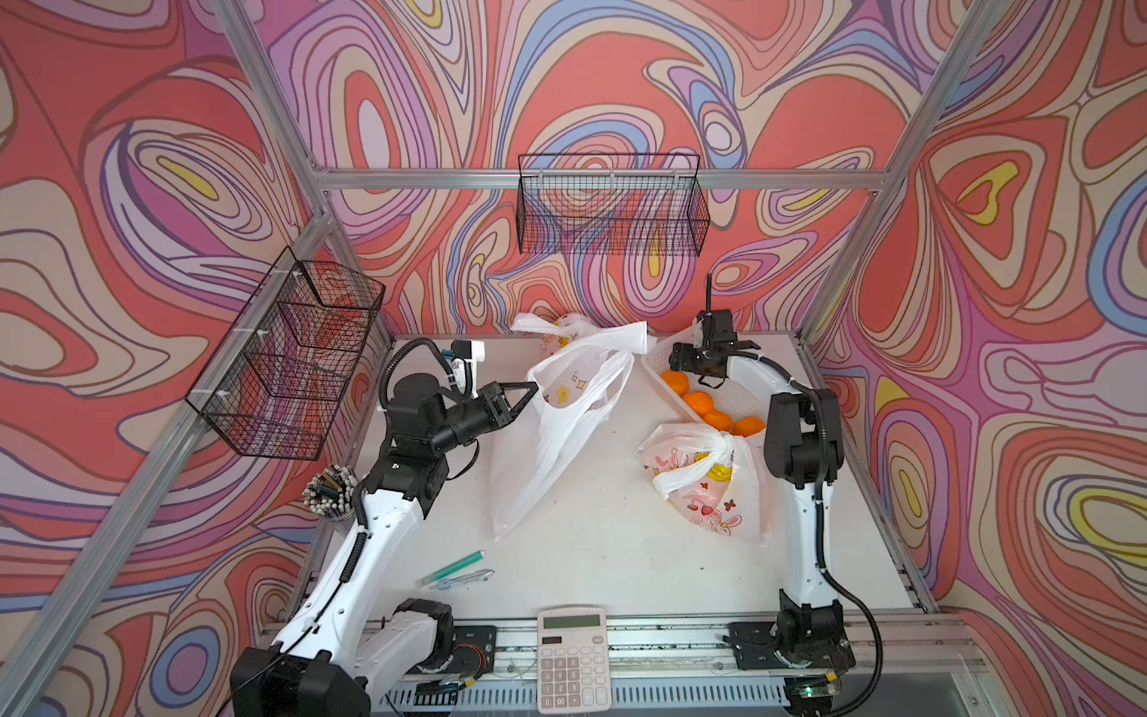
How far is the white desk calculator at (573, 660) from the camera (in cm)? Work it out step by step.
Actual size ≈ 11.9 cm
Edge pixels: (537, 660), (609, 660)
Size in pixels = 609 - 537 = 72 px
Focal length ≈ 440 px
Depth = focal length × actual size / size in pixels = 440 × 11.9 / 72 = 72.7 cm
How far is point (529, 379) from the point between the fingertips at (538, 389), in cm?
2.4
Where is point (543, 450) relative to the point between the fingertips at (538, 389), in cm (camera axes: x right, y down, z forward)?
1.1, 9.2, -3.6
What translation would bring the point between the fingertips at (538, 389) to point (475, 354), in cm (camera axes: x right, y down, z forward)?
-9.0, -5.4, -4.7
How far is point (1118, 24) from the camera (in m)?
0.54
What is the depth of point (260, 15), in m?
0.71
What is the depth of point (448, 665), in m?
0.73
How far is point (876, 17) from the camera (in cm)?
73.5
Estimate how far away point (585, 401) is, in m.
0.63
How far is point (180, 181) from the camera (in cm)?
62.3
